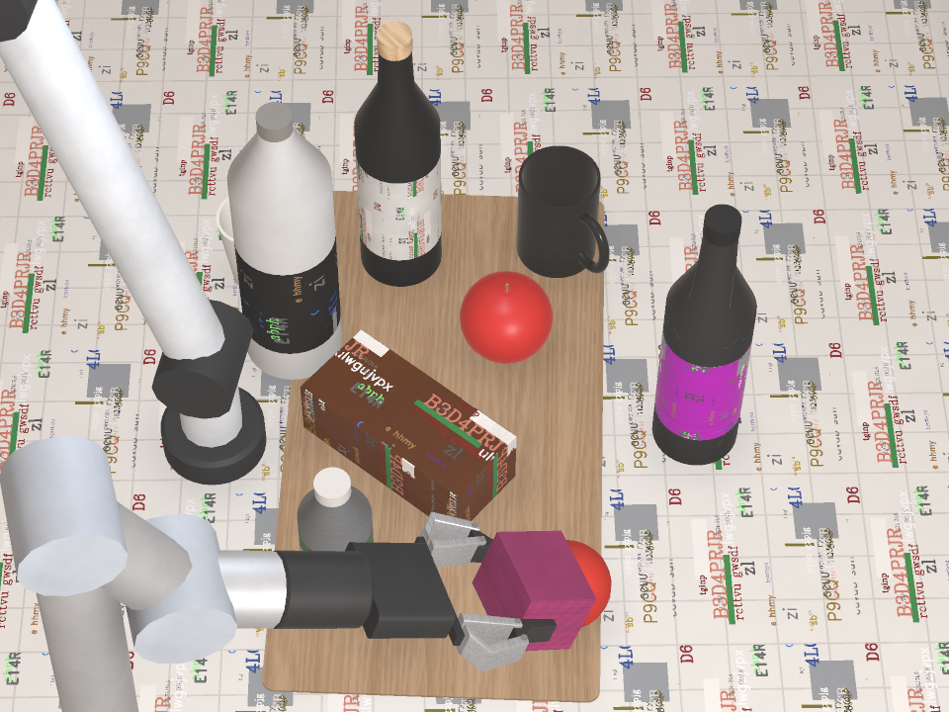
Q1. check: width of the mug @ (560, 214) < 3 cm? True or false?
A1. false

Q2. I need the width of the bottle @ (705, 348). (in cm)
A2. roughly 7 cm

Q3. how long is the mug @ (560, 214)
(in cm)
A3. Approximately 12 cm.

Q4. How much distance separates the camera from the bottle @ (705, 348), in cm?
A4. Around 209 cm.

Q5. What depth would a depth sensor at the camera report for the mug @ (560, 214), in cm?
A5. I'd estimate 227 cm.

